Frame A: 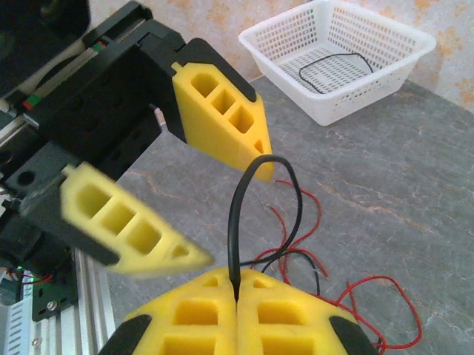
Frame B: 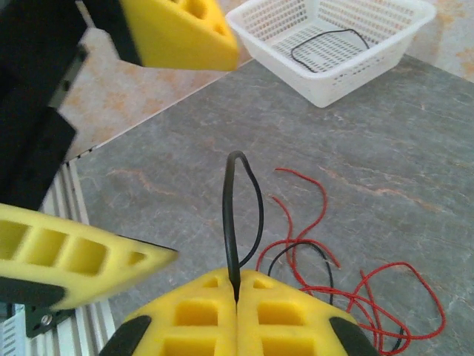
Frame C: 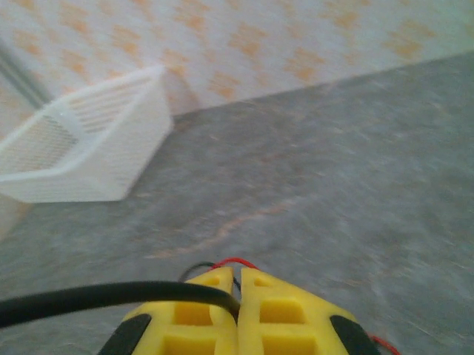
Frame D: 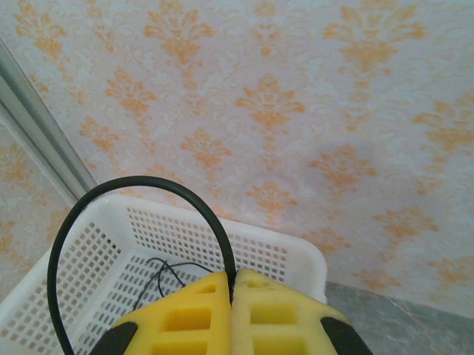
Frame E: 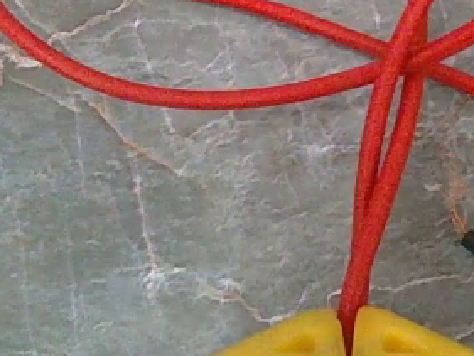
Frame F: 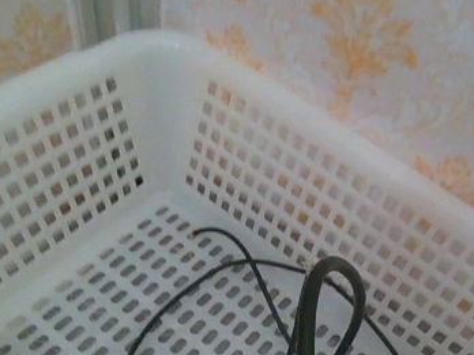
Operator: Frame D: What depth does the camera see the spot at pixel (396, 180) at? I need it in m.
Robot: 0.263
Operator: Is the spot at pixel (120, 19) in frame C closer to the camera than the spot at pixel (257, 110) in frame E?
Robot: nope
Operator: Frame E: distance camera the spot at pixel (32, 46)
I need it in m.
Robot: 0.135
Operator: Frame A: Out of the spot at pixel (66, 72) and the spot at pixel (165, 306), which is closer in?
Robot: spot at pixel (165, 306)
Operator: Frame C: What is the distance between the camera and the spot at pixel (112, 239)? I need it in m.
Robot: 0.385
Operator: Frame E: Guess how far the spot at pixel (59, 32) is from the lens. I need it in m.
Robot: 0.136
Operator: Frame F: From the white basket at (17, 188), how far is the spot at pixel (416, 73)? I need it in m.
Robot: 0.212
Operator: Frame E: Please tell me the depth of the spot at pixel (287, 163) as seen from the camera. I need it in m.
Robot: 0.123
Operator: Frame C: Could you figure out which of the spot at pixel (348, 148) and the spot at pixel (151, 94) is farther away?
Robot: spot at pixel (151, 94)
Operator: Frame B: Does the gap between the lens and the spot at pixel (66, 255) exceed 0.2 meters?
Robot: nope
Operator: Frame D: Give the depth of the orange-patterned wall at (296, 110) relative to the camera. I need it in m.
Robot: 0.246
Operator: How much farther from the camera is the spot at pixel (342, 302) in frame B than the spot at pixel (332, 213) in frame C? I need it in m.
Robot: 0.069
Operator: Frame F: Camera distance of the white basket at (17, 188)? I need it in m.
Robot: 0.299
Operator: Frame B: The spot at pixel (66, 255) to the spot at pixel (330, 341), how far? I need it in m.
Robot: 0.078
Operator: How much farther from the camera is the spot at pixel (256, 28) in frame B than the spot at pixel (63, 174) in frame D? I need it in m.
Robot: 0.285
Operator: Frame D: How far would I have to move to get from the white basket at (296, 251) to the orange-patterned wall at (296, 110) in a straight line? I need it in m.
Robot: 0.186
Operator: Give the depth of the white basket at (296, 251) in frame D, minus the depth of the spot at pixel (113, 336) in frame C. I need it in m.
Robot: 0.300
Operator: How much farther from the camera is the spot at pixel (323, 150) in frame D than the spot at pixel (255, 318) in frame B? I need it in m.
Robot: 0.203
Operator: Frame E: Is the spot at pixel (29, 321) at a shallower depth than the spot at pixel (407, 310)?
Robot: nope
